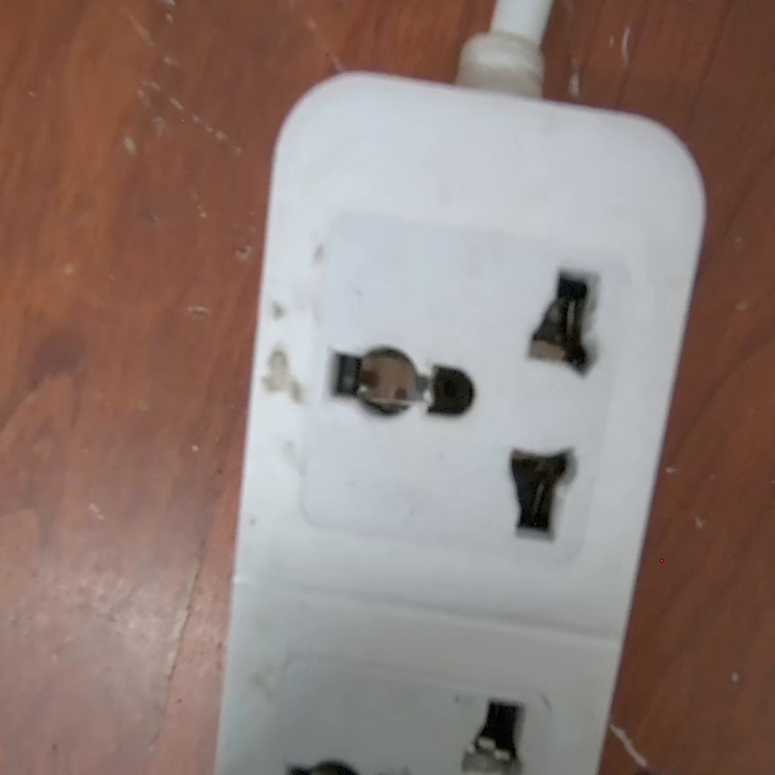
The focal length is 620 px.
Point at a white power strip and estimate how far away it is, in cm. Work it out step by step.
Location: (487, 227)
Edges: (237, 545), (632, 588)
Span in pixels = √((632 − 237)² + (588 − 545)²) = 397 px
Real span ≈ 4.8 cm
Depth = focal length × real span / span in pixels = 620 × 4.8 / 397 = 7.5 cm
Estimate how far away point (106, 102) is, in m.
0.10
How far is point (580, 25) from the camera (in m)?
0.09
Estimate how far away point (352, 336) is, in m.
0.07
